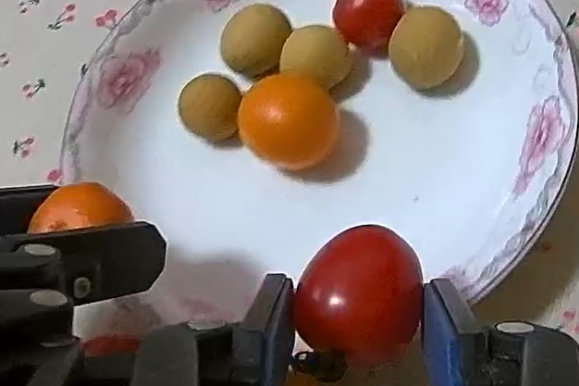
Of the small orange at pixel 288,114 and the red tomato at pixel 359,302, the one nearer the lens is the red tomato.
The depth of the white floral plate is 0.239 m.
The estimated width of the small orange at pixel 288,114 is 0.036 m.
